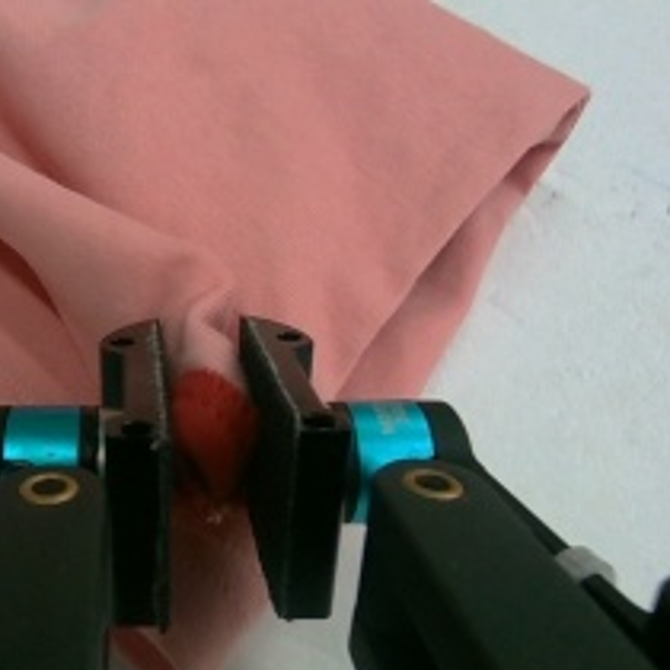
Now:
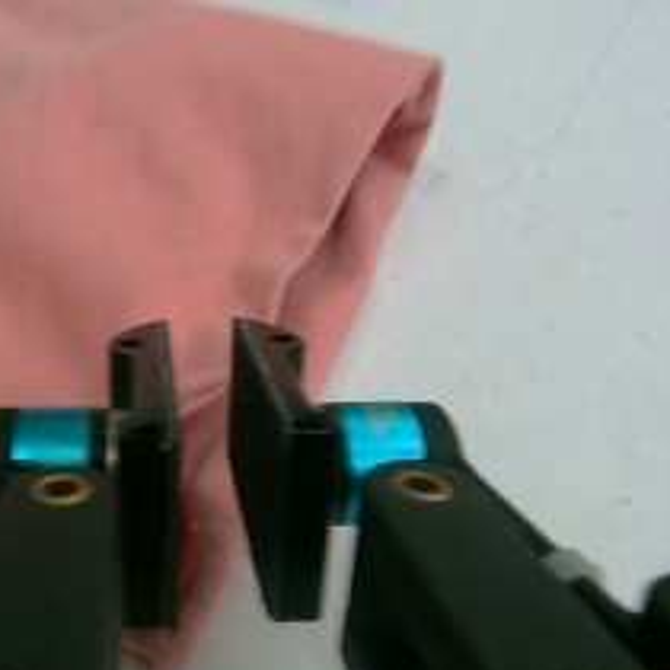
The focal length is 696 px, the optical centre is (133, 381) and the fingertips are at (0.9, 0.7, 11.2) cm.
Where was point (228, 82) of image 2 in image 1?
[352, 66]
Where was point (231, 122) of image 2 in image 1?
[347, 104]
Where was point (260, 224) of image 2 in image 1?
[359, 231]
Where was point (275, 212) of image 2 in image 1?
[379, 222]
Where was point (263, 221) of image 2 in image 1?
[363, 228]
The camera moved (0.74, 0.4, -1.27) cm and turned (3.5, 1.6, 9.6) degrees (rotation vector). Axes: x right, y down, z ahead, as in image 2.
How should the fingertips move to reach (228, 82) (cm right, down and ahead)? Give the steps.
In image 1: (352, 66)
Lens distortion: small
Corrected for the turn = (352, 66) rotated by (-3.5, -1.6, -9.6) degrees = (275, 89)
Shift in x = 275 - 228 = 47 px
Pixels from centre = 275 - 133 = 142 px
Depth = (focal length × move right - pixels from centre × move ahead) / shift = (696 × 0.74 - 142 × (-1.27)) / 47 = (515.04 - (-180.34)) / 47 = 695.38 / 47 = 14.8 cm
Right of the camera = (x - centre x) × depth / focal length = (228 - 133) × 14.8 / 696 = 2.0 cm
Down from the camera = (y - centre y) × depth / focal length = (82 - 381) × 14.8 / 696 = -6.4 cm
Offset = (right, down, depth) - fingertips = (2.0, -6.4, 14.8) - (0.9, 0.7, 11.2) = (1.1, -7.1, 3.6) cm
Would closing now pinch that exact spot? no
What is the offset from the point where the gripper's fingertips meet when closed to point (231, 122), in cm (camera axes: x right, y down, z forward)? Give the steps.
In image 1: (347, 104)
Lens distortion: small
Corrected for the turn = (347, 104) rotated by (-3.5, -1.6, -9.6) degrees = (277, 125)
Shift in x = 277 - 231 = 46 px
Pixels from centre = 277 - 133 = 144 px
Depth = (focal length × move right - pixels from centre × move ahead) / shift = (696 × 0.74 - 144 × (-1.27)) / 46 = (515.04 - (-182.88)) / 46 = 697.92 / 46 = 15.2 cm
Right of the camera = (x - centre x) × depth / focal length = (231 - 133) × 15.2 / 696 = 2.1 cm
Down from the camera = (y - centre y) × depth / focal length = (122 - 381) × 15.2 / 696 = -5.7 cm
Offset = (right, down, depth) - fingertips = (2.1, -5.7, 15.2) - (0.9, 0.7, 11.2) = (1.2, -6.4, 4.0) cm
Would closing now pinch that exact spot? no
